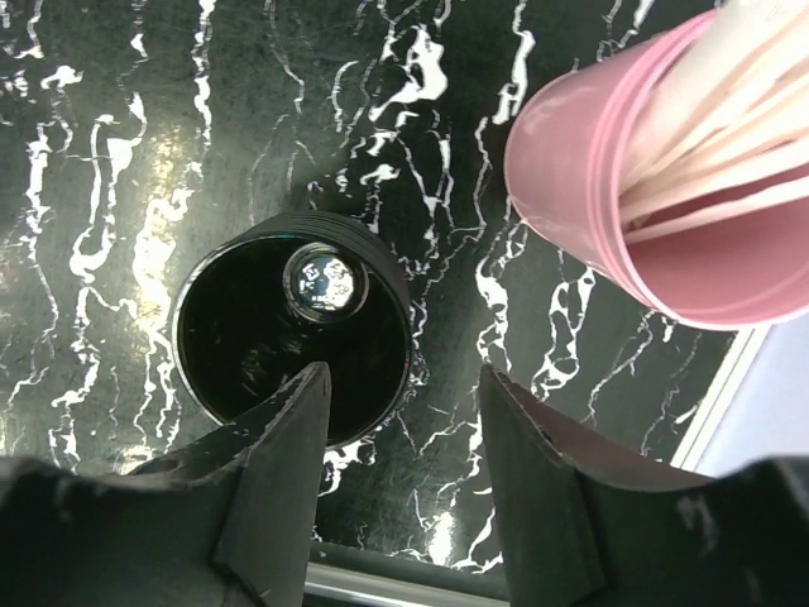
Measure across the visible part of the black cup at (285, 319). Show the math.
Real span: about 8.4 cm
Edges: (178, 296), (411, 346)
Span in pixels = sqrt((411 - 178)^2 + (346 - 296)^2) = 238 px
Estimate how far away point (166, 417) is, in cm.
35.3
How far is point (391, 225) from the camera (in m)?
0.314
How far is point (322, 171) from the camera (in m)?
0.303
